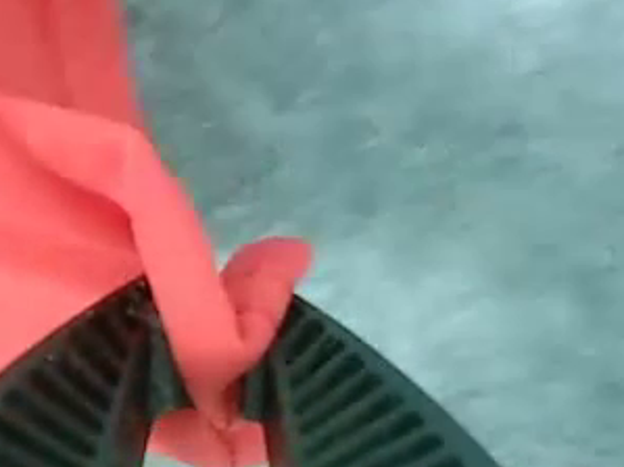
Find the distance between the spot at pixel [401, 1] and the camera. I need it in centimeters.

25.1 centimeters

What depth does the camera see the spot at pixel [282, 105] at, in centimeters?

25.4 centimeters

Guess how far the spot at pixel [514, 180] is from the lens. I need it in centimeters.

27.3 centimeters

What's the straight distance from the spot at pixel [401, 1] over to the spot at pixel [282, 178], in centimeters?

5.8 centimeters

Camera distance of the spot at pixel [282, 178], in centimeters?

26.1 centimeters

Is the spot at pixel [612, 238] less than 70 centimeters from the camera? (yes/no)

yes

